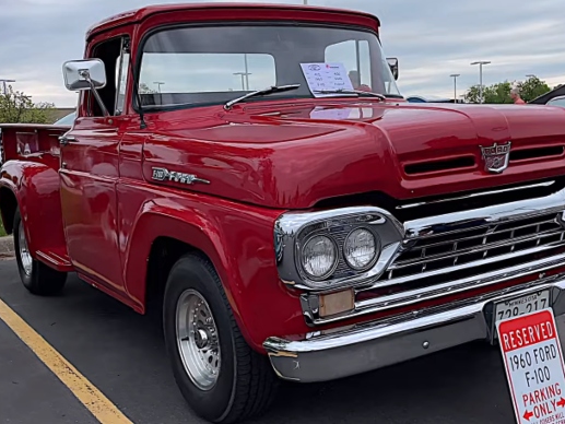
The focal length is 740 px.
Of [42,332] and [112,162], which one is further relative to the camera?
[42,332]

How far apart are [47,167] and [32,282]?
1074mm

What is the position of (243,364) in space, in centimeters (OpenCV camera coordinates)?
(-16, 64, 309)

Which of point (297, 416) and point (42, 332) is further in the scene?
point (42, 332)

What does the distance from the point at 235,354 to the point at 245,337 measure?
0.53 feet

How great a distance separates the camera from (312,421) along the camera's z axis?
3429 millimetres

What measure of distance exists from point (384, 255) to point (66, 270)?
9.66ft

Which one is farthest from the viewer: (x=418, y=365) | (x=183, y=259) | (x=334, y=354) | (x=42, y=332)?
(x=42, y=332)

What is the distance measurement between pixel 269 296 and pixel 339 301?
10.4 inches

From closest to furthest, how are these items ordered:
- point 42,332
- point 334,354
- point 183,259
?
point 334,354
point 183,259
point 42,332

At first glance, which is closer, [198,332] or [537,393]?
[537,393]

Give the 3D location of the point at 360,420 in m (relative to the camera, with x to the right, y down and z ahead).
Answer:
(0.36, 0.96, 3.41)

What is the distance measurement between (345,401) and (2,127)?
4.18m

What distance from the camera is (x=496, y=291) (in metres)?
3.18

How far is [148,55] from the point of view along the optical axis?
13.5 feet

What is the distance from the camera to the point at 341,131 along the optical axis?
289cm

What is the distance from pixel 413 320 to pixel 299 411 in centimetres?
97

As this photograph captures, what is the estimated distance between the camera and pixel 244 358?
3.08 m

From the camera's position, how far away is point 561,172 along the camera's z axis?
3.28m

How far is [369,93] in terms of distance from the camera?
4.37 m

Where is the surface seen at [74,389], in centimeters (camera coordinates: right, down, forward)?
(-112, 96, 401)

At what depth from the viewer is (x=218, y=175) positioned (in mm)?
3064

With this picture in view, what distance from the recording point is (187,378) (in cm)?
353
